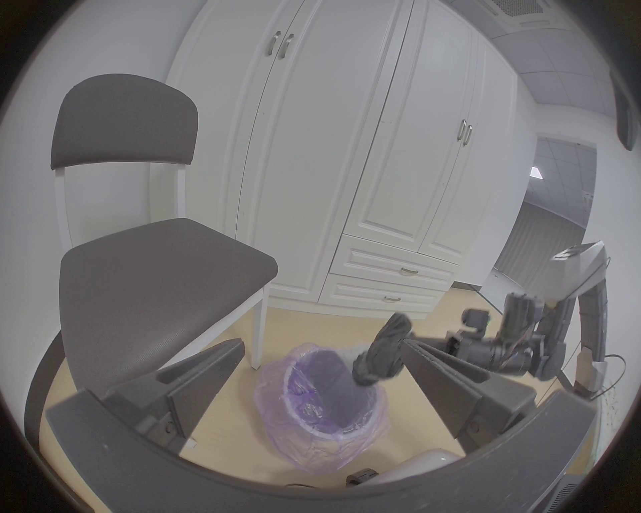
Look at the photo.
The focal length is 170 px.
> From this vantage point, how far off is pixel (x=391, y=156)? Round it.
55 centimeters
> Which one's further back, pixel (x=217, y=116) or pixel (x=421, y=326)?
pixel (x=421, y=326)
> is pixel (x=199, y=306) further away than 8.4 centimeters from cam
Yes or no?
yes
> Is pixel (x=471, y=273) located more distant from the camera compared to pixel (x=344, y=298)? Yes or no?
yes
